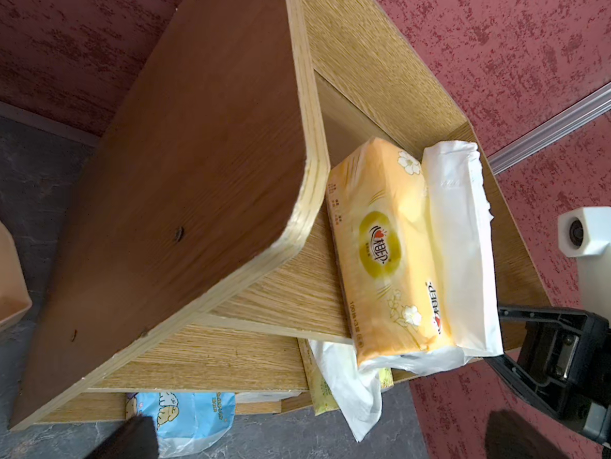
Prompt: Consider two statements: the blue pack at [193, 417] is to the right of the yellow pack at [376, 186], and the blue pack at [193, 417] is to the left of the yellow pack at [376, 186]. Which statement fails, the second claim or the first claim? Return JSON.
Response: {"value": "the first claim"}

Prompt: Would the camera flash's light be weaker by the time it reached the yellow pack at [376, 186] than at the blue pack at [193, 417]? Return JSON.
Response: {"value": "no"}

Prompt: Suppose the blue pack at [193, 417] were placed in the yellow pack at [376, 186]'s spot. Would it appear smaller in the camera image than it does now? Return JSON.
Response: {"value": "no"}

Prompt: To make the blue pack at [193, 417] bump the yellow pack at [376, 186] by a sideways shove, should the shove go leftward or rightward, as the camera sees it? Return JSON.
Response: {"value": "rightward"}

